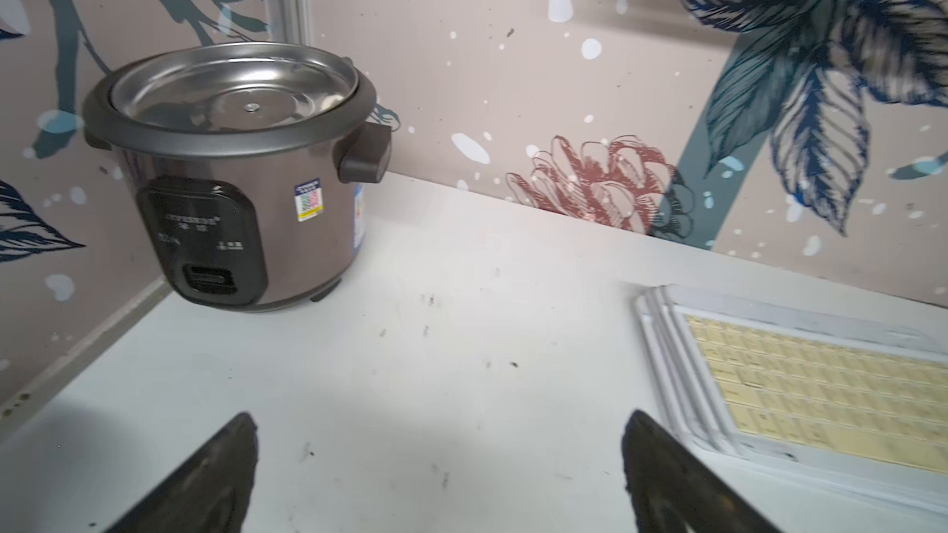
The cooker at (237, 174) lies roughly 0.195 metres from the fingertips.
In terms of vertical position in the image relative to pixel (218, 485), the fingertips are further up.
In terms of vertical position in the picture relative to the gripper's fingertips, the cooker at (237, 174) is further up.
